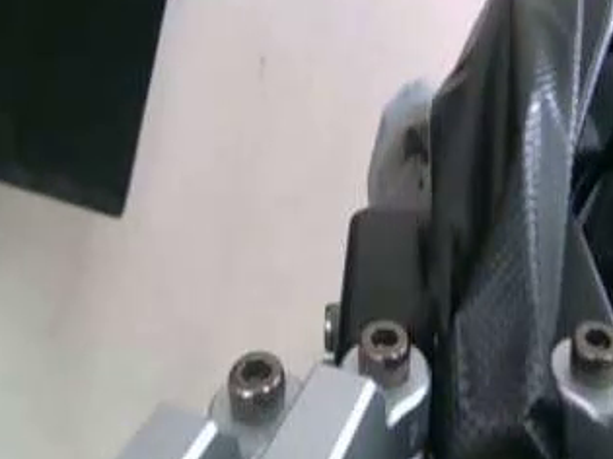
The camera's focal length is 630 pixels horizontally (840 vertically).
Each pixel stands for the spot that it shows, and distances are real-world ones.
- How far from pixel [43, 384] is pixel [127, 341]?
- The distance separating pixel [127, 341] and pixel [43, 384] is roughly 5.7 centimetres.
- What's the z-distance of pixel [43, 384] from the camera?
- The range from the camera to pixel [43, 384] is 45.3 centimetres.
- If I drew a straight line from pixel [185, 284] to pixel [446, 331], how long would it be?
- The straight-line distance between pixel [185, 284] and pixel [446, 331] is 41.8 centimetres.
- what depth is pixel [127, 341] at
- Pixel [127, 341] appears at a camera distance of 48.4 centimetres.
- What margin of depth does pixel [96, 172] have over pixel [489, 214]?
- From the camera, pixel [96, 172] is more distant than pixel [489, 214] by 25.3 centimetres.
